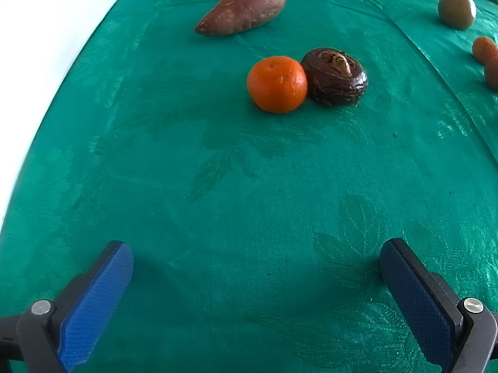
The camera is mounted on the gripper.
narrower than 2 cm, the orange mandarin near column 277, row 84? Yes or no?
no
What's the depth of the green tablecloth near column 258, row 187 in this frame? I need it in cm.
~13.4 cm
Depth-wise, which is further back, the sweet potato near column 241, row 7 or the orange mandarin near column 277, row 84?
the sweet potato
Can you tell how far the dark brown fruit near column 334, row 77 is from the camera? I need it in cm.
~15.7 cm
